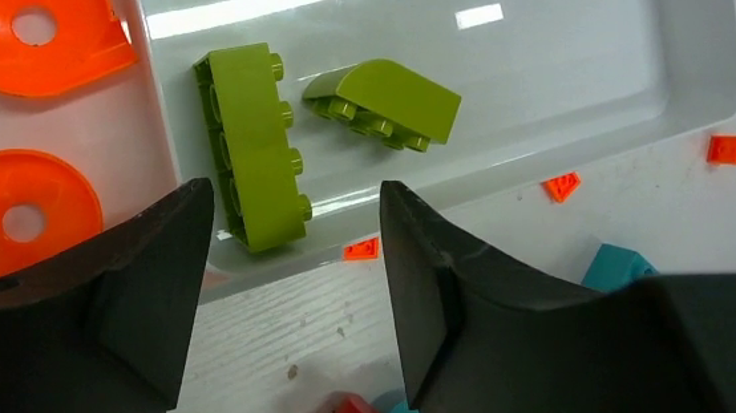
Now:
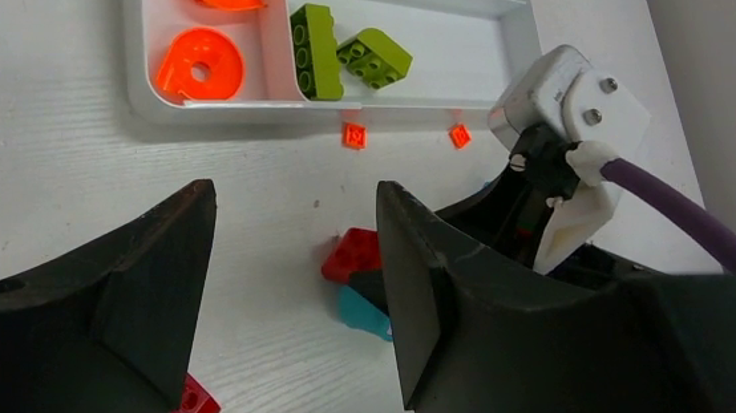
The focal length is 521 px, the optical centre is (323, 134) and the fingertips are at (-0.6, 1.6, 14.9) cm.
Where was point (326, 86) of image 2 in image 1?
[266, 221]
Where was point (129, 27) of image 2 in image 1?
out of view
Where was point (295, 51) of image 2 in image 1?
[211, 140]
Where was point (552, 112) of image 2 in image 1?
out of view
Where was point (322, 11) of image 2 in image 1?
[248, 55]
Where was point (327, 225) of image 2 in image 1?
[315, 400]
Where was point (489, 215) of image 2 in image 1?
out of view
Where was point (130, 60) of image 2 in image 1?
out of view
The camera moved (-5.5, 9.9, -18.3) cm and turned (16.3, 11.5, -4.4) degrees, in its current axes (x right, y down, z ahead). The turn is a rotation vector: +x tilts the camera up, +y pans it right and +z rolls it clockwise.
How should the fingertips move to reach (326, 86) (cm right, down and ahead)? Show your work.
Same point in image 1: (266, 221)
Lens distortion: small
Without the rotation = (266, 221) rotated by (-16.3, -11.5, 4.4) degrees = (131, 385)
Parallax in y = 385 − 86 = 299 px
Pixels from centre = 385 − 134 = 251 px
Depth = (focal length × move down − pixels from centre × move ahead) / parallax = (521 × 9.9 − 251 × (-18.3)) / 299 = (5157.9 − (-4593.3)) / 299 = 9751.2 / 299 = 32.6 cm
Right of the camera = (x − centre x) × depth / focal length = (326 − 323) × 32.6 / 521 = 0.2 cm
Down from the camera = (y − centre y) × depth / focal length = (86 − 134) × 32.6 / 521 = -3.0 cm
From the fingertips = (right, down, depth) − fingertips = (0.2, -3.0, 32.6) − (-0.6, 1.6, 14.9) = (0.8, -4.6, 17.7) cm
Would the fingertips close on that exact spot? no
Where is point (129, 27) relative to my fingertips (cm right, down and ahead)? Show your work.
Same point in image 1: out of view, so can't triangulate
Estimated depth ≈ 29.0 cm
Right of the camera = (x − centre x) × depth / focal length = (129 − 323) × 29.0 / 521 = -10.8 cm
Down from the camera = (y − centre y) × depth / focal length = (27 − 134) × 29.0 / 521 = -6.0 cm
From the fingertips = (right, down, depth) − fingertips = (-10.8, -6.0, 29.0) − (-0.6, 1.6, 14.9) = (-10.2, -7.6, 14.1) cm
Would the fingertips close on that exact spot? no
